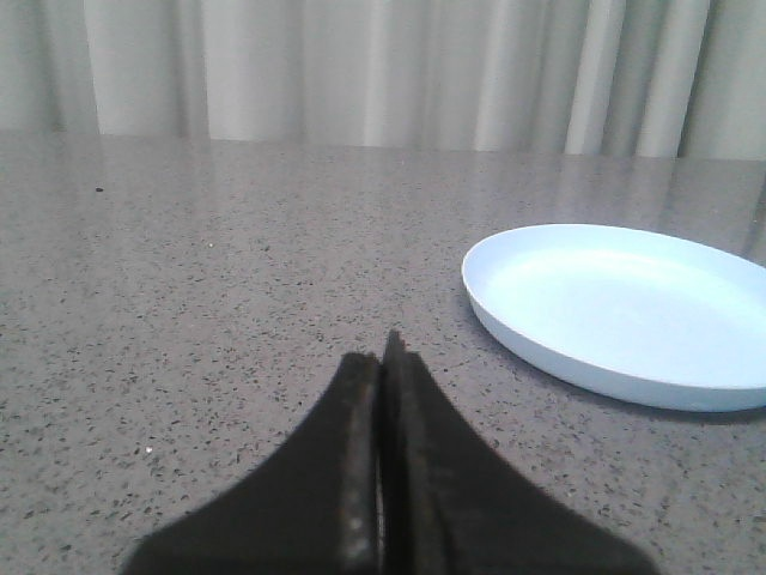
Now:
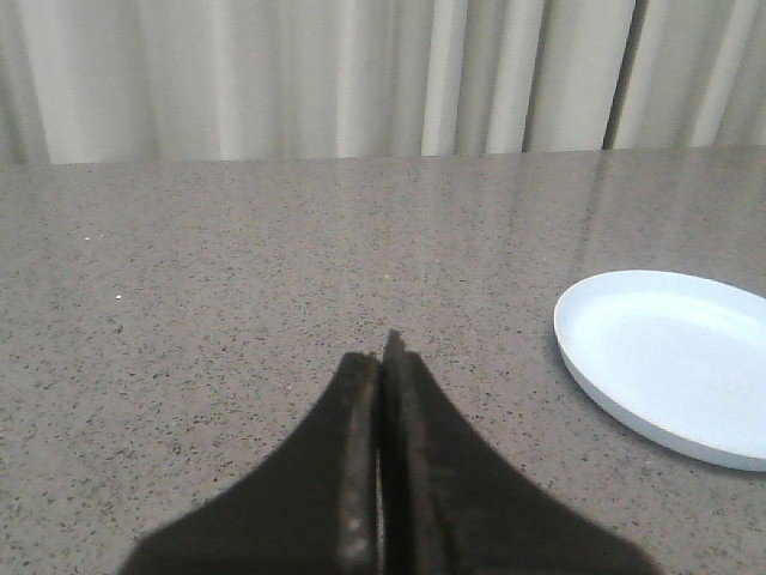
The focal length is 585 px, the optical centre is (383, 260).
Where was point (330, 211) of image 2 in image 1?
[471, 188]
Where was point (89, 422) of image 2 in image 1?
[238, 311]
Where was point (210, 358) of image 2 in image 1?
[354, 279]
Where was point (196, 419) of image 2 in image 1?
[341, 320]
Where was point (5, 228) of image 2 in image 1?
[170, 178]
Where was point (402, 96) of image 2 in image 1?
[549, 94]
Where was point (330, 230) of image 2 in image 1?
[472, 201]
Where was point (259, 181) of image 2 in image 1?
[399, 164]
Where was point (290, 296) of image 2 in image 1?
[433, 243]
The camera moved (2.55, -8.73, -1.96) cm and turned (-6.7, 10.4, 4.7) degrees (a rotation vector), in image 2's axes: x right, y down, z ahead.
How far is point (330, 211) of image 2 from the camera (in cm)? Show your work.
Same point in image 1: (471, 188)
Lens distortion: small
Without the rotation = (471, 188) rotated by (6.7, -10.4, -4.7) degrees = (356, 115)
Shift in y = 115 - 211 = -96 px
Pixels from centre = 115 - 260 = -145 px
Depth = (focal length * move down - pixels from centre * move ahead) / shift = (585 * (-8.73) - (-145) * (-1.96)) / (-96) = (-5107.05 - 284.2) / (-96) = -5391.25 / (-96) = 56.2 cm
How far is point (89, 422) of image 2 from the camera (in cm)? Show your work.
Same point in image 1: (238, 311)
Lens distortion: small
Without the rotation = (238, 311) rotated by (6.7, -10.4, -4.7) degrees = (122, 260)
Shift in y = 260 - 422 = -162 px
Pixels from centre = 260 - 260 = 0 px
Depth = (focal length * move down - pixels from centre * move ahead) / shift = (585 * (-8.73) - 0 * (-1.96)) / (-162) = (-5107.05 - 0) / (-162) = -5107.05 / (-162) = 31.5 cm
